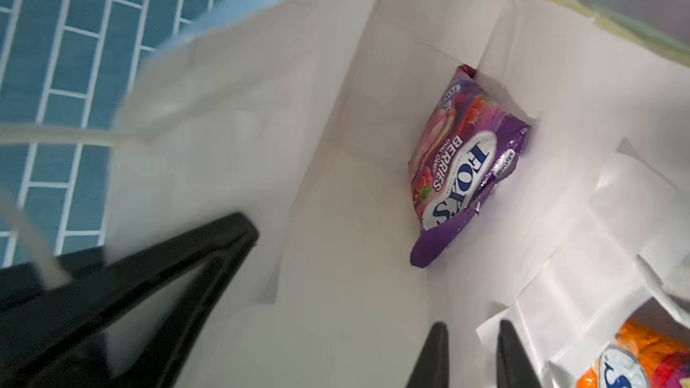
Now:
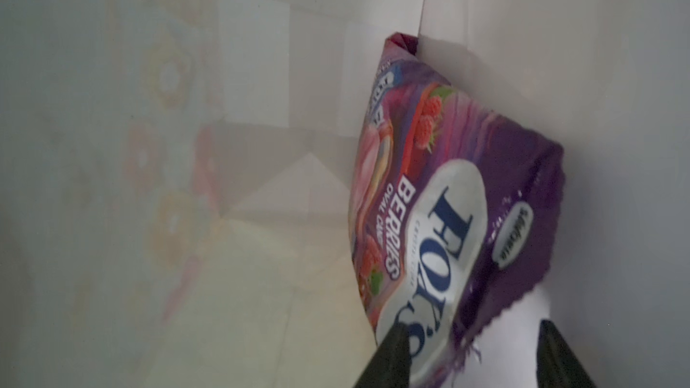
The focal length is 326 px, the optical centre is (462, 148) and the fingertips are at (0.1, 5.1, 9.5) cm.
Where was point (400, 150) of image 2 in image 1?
[458, 123]
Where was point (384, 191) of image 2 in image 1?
[444, 142]
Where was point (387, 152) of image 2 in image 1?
[449, 123]
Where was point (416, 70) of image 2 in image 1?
[473, 86]
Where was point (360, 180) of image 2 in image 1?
[428, 138]
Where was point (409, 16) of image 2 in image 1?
[473, 58]
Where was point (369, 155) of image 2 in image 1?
[437, 125]
